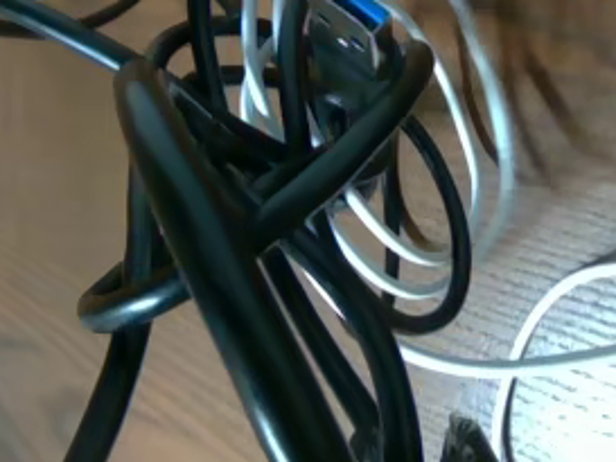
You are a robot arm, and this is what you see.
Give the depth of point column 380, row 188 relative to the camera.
Close to 24.1 cm.
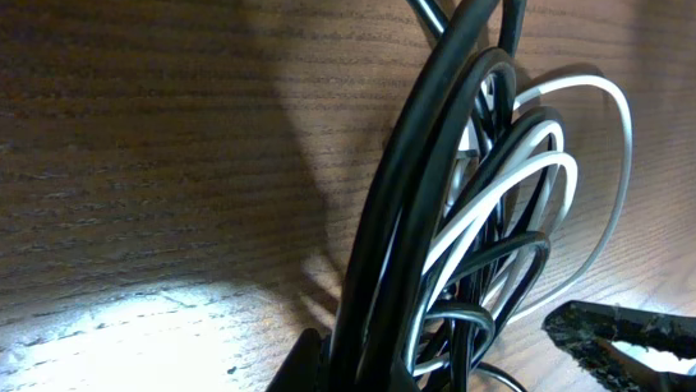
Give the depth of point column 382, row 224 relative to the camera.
Close to 7.4 cm.
